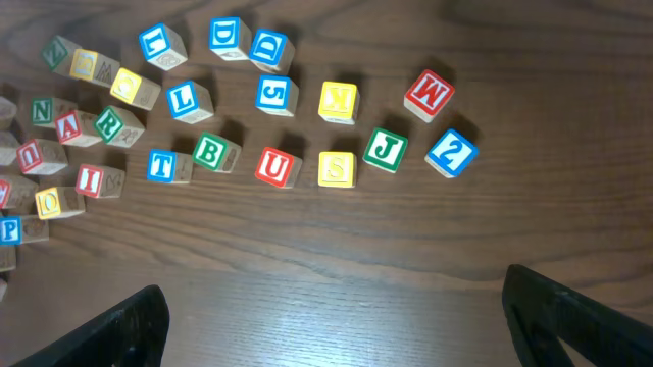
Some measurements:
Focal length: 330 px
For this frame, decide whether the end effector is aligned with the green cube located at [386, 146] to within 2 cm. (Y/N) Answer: N
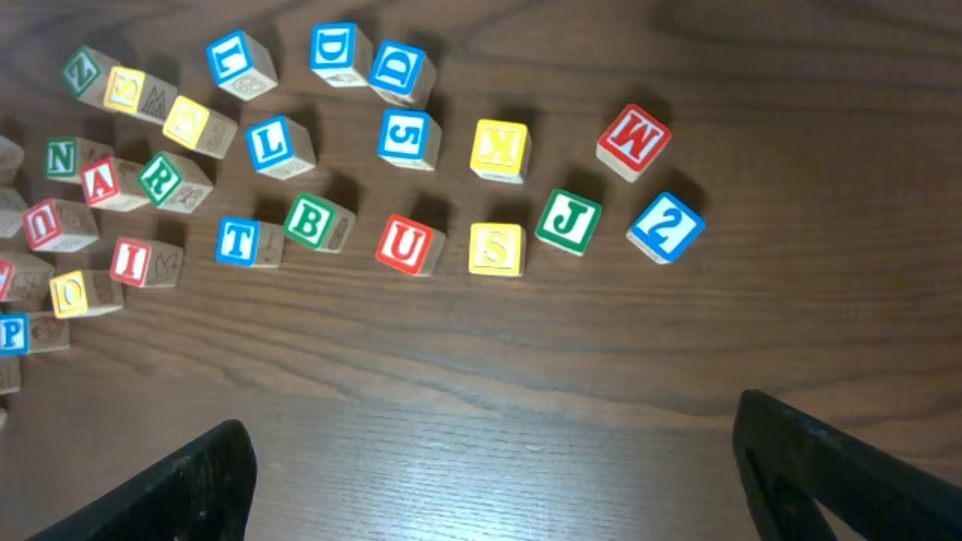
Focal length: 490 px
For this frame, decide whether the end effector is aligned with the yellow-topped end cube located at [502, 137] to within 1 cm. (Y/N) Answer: N
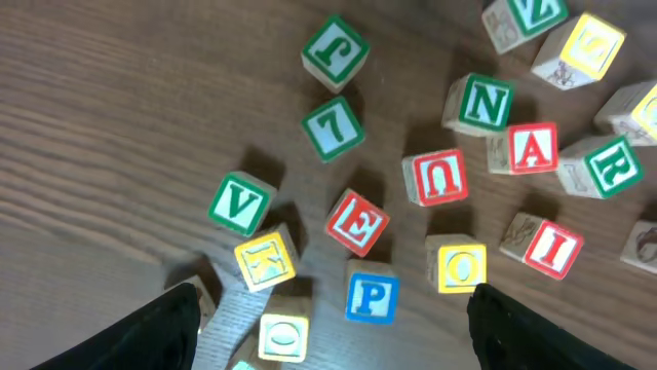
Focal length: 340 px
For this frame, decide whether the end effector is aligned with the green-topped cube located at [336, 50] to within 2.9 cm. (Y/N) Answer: N
